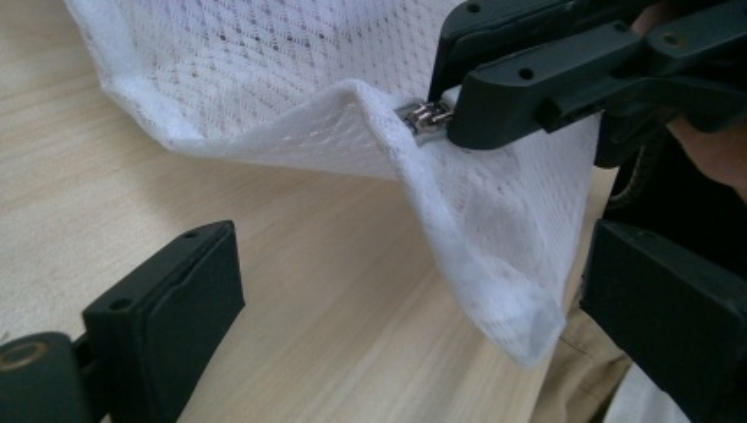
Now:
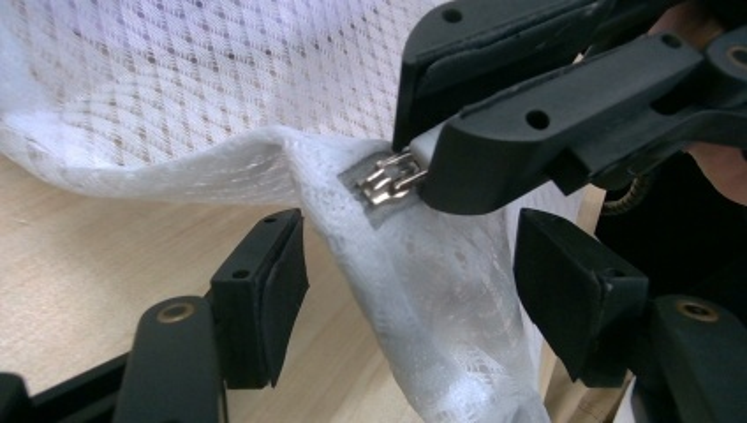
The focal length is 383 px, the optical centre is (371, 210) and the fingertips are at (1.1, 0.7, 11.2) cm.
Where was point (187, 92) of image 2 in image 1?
[253, 63]
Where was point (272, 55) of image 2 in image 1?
[324, 39]
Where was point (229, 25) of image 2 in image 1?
[289, 11]
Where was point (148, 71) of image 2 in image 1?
[220, 47]
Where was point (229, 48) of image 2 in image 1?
[288, 31]
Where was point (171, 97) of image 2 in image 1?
[240, 68]
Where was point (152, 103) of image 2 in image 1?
[225, 73]
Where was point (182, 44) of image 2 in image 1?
[247, 26]
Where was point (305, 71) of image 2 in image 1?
[350, 55]
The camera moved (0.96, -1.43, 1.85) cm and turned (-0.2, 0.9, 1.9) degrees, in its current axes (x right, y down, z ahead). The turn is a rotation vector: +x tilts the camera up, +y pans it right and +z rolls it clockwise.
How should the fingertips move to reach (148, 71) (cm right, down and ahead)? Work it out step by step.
In image 1: (220, 47)
Lens distortion: small
With the camera's turn undone = (220, 47) rotated by (0.2, -0.9, -1.9) degrees = (207, 50)
Parallax in x = 207 - 148 = 59 px
Pixels from centre = 207 - 371 = -164 px
Depth = (focal length * move right - pixels from centre * move ahead) / parallax = (383 * 0.96 - (-164) * 1.85) / 59 = (367.68 - (-303.4)) / 59 = 671.08 / 59 = 11.4 cm
Right of the camera = (x - centre x) * depth / focal length = (148 - 371) * 11.4 / 383 = -6.6 cm
Down from the camera = (y - centre y) * depth / focal length = (71 - 210) * 11.4 / 383 = -4.1 cm
Offset = (right, down, depth) - fingertips = (-6.6, -4.1, 11.4) - (1.1, 0.7, 11.2) = (-7.7, -4.8, 0.2) cm
Between the fingers? no
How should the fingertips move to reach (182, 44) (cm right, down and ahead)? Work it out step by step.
In image 1: (247, 26)
Lens distortion: small
With the camera's turn undone = (247, 26) rotated by (0.2, -0.9, -1.9) degrees = (234, 28)
Parallax in x = 234 - 182 = 52 px
Pixels from centre = 234 - 371 = -137 px
Depth = (focal length * move right - pixels from centre * move ahead) / parallax = (383 * 0.96 - (-137) * 1.85) / 52 = (367.68 - (-253.45)) / 52 = 621.13 / 52 = 11.9 cm
Right of the camera = (x - centre x) * depth / focal length = (182 - 371) * 11.9 / 383 = -5.9 cm
Down from the camera = (y - centre y) * depth / focal length = (44 - 210) * 11.9 / 383 = -5.2 cm
Offset = (right, down, depth) - fingertips = (-5.9, -5.2, 11.9) - (1.1, 0.7, 11.2) = (-7.0, -5.9, 0.7) cm
Between the fingers? no
